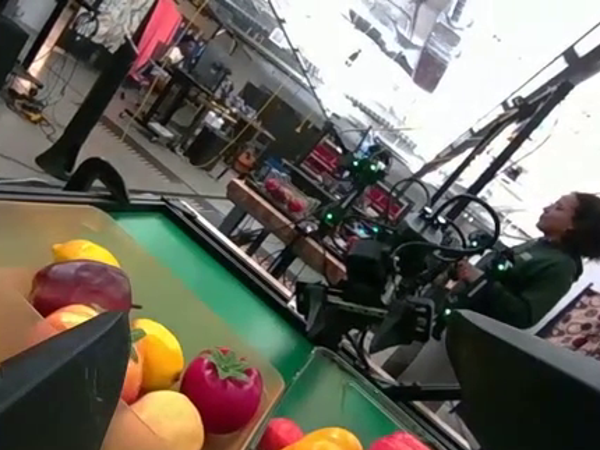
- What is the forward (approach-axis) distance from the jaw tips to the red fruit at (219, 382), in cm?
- Approx. 20.0 cm.
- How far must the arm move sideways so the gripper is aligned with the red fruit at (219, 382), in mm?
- Left 37 mm.
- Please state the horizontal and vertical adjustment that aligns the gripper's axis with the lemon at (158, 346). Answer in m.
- Left 0.086 m and down 0.136 m.
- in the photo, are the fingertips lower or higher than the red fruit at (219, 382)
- Higher.
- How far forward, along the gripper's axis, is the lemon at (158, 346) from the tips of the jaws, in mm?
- Approx. 217 mm.
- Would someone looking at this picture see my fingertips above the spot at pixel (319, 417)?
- Yes.
